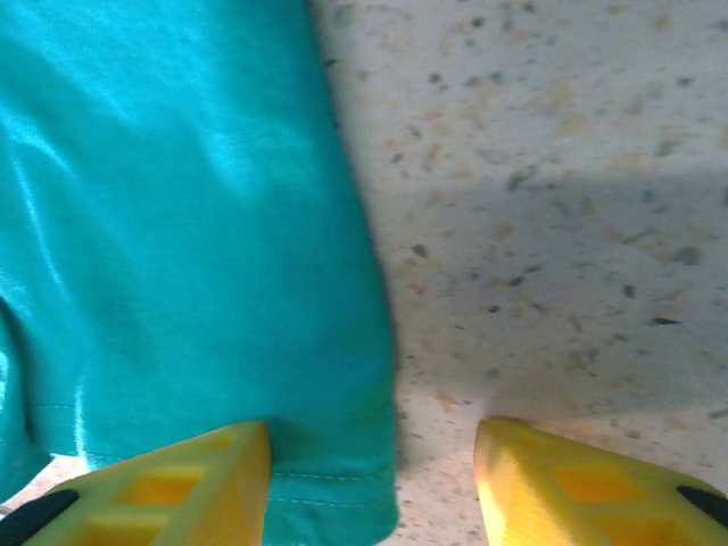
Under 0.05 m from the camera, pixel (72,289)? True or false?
False
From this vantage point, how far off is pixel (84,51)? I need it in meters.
Approximately 0.08 m
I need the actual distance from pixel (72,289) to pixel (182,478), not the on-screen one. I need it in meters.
Approximately 0.06 m
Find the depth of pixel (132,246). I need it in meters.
Approximately 0.10 m
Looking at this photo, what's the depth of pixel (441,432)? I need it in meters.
Approximately 0.10 m
